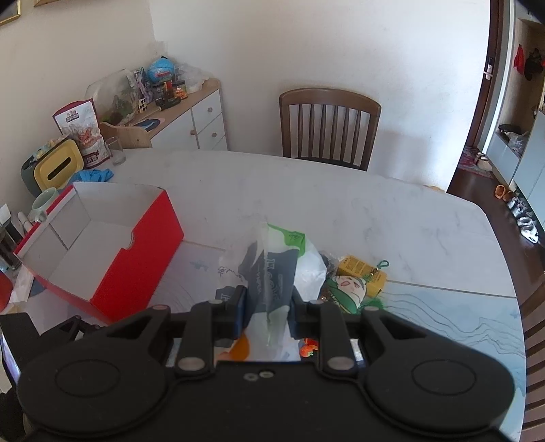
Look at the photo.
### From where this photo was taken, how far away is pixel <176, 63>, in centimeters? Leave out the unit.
106.3

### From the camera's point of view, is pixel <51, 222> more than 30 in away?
No

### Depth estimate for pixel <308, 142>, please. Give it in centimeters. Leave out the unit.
118.9

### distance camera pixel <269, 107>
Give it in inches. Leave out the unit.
46.2

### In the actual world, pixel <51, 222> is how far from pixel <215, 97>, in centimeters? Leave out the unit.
99.2

